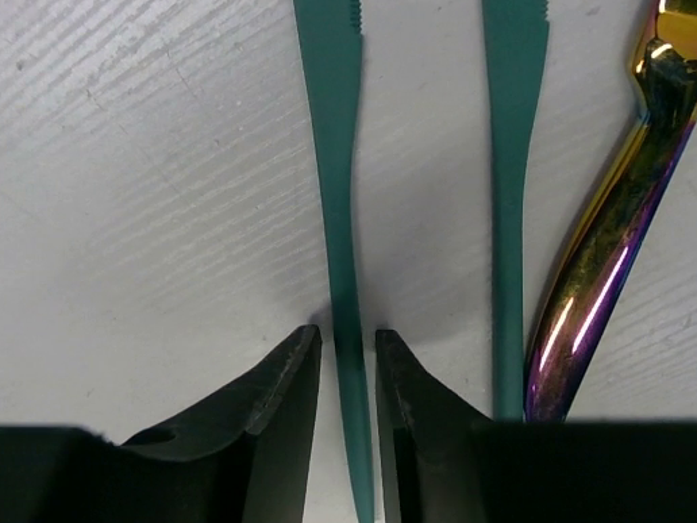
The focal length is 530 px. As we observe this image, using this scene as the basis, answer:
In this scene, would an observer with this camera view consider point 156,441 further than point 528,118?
No

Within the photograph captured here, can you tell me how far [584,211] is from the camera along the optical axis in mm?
128

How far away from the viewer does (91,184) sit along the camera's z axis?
13.3 cm

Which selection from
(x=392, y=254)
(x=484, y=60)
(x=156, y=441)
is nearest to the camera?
(x=156, y=441)

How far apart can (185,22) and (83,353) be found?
0.320 feet

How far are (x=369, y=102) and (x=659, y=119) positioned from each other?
0.214ft

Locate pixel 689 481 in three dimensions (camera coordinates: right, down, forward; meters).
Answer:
(0.021, 0.013, 0.030)

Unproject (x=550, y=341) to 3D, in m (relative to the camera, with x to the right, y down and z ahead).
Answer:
(0.055, 0.022, 0.140)

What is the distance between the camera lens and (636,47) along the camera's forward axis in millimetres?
112

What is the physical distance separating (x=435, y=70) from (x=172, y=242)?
0.08m

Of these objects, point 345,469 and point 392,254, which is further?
point 345,469

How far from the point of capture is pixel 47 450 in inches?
1.35

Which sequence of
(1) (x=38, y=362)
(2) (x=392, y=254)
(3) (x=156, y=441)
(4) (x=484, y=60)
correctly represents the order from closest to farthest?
(3) (x=156, y=441) → (4) (x=484, y=60) → (2) (x=392, y=254) → (1) (x=38, y=362)

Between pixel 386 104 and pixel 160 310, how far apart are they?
83mm

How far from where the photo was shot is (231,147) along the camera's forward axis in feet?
0.42

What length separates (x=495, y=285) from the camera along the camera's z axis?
0.452 feet

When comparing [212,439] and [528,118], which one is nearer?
[212,439]

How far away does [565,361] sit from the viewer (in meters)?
0.14

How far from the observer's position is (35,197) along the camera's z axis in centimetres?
13.5

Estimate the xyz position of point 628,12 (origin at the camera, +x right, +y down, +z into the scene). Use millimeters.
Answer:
(59, -52, 109)

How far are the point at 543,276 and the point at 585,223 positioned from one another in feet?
0.06

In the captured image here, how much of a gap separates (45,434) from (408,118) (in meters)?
0.10

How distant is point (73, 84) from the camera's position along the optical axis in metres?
0.12
